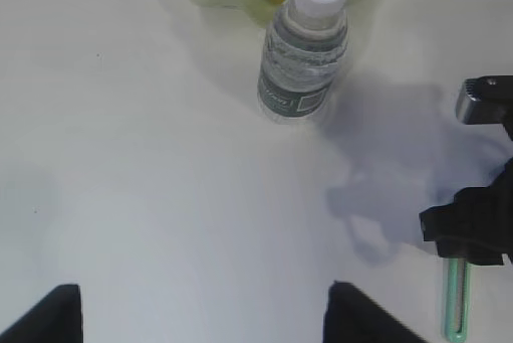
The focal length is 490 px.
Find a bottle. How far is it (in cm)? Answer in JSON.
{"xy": [303, 49], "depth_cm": 33.2}
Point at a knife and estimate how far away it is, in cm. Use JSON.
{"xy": [456, 301], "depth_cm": 41.2}
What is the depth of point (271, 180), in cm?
44.7
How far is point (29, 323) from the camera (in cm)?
9.7
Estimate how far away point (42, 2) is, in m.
0.506
